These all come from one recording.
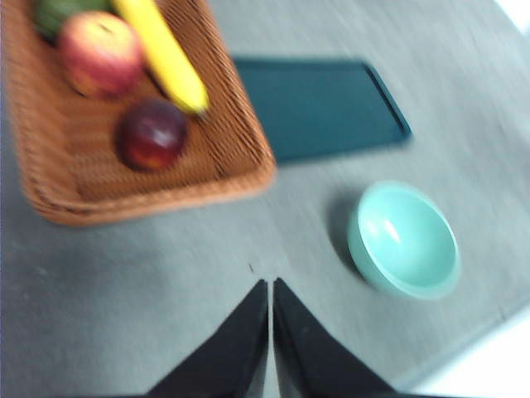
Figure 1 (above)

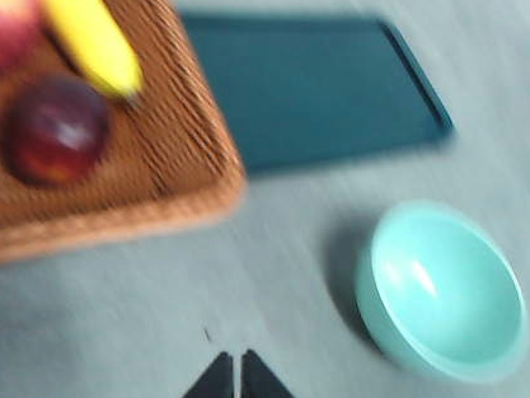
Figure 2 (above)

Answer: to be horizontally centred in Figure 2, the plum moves right.
